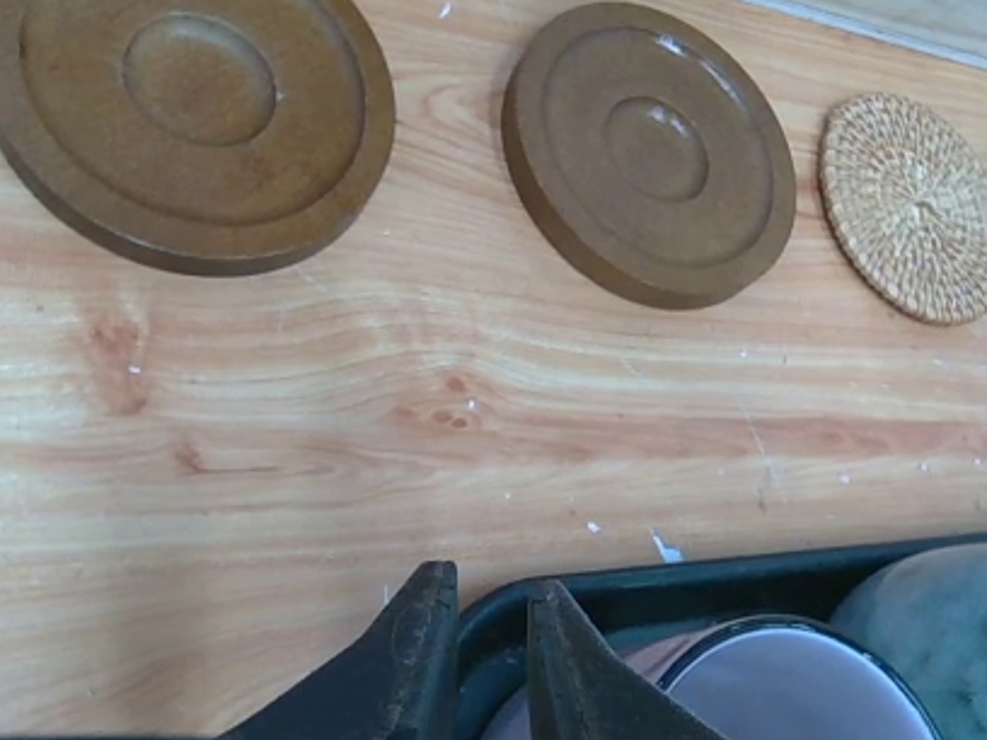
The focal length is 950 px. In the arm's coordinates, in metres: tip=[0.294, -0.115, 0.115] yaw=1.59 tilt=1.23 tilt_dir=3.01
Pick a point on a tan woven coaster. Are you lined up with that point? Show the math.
Tan woven coaster: pixel (910, 204)
Going straight down, the gripper lands at: (331, 668)
Offset right in the image ≈ 0.212 m
Offset up in the image ≈ 0.194 m
Image right, in the arm's axes = (cos(yaw), sin(yaw)) = (cos(1.59), sin(1.59)) = (-0.019, 1.000)
Image up, in the arm's axes = (-sin(yaw), cos(yaw)) = (-1.000, -0.019)
Move = offset right · image right + offset up · image up = 0.212 · (-0.019, 1.000) + 0.194 · (-1.000, -0.019) = (-0.198, 0.208) m
Goal = tip + move = (0.294, -0.115) + (-0.198, 0.208) = (0.096, 0.093) m
Length of the move = √((-0.198)² + 0.208²) = 0.287 m
Lined up (within 0.02 m)? 0.287 ≥ 0.02, so no
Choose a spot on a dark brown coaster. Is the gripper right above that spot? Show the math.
Dark brown coaster: pixel (185, 88)
Going straight down, the gripper lands at: (331, 668)
Offset right in the image ≈ -0.056 m
Offset up in the image ≈ 0.149 m
Image right, in the arm's axes = (cos(yaw), sin(yaw)) = (cos(1.59), sin(1.59)) = (-0.019, 1.000)
Image up, in the arm's axes = (-sin(yaw), cos(yaw)) = (-1.000, -0.019)
Move = offset right · image right + offset up · image up = -0.056 · (-0.019, 1.000) + 0.149 · (-1.000, -0.019) = (-0.148, -0.059) m
Goal = tip + move = (0.294, -0.115) + (-0.148, -0.059) = (0.146, -0.174) m
Length of the move = √((-0.148)² + (-0.059)²) = 0.159 m
Lined up (within 0.02 m)? 0.159 ≥ 0.02, so no
